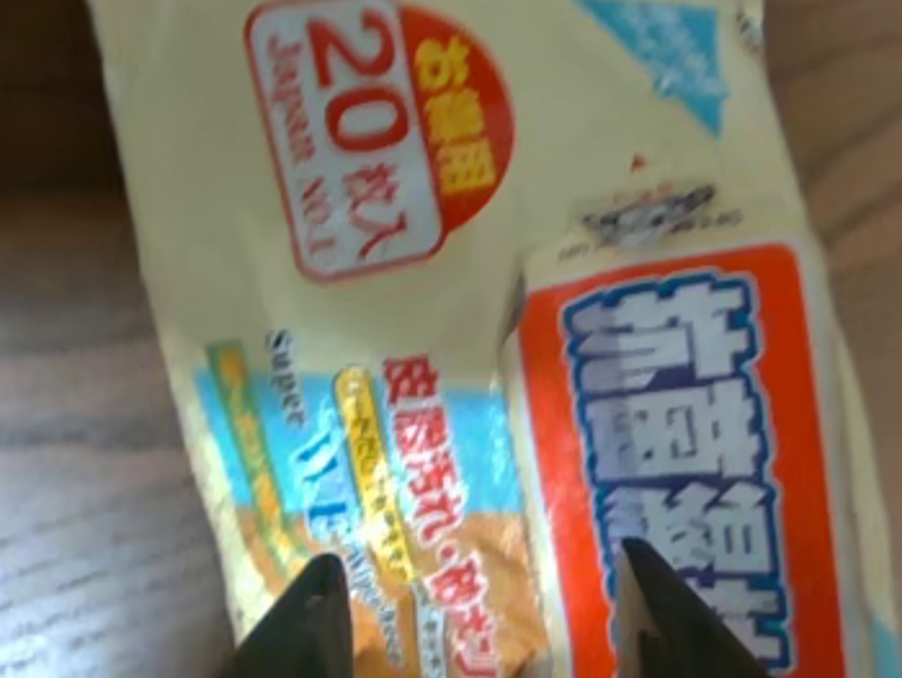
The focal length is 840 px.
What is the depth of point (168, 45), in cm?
11.0
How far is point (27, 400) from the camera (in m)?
0.132
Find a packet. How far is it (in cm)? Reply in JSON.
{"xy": [506, 351], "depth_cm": 12.2}
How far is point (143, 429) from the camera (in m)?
0.144
